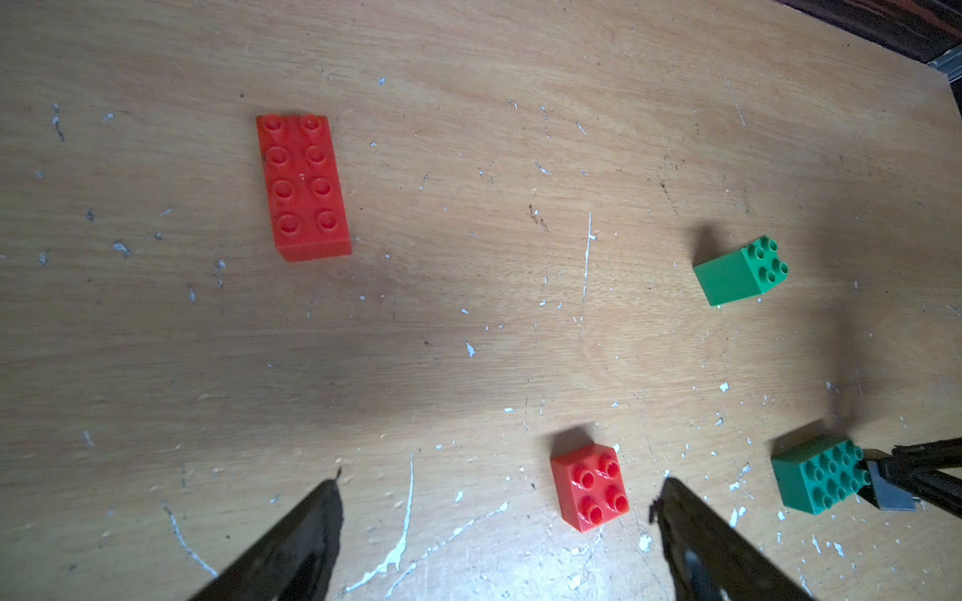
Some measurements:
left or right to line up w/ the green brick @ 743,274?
Right.
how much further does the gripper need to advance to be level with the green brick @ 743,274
15.3 cm.
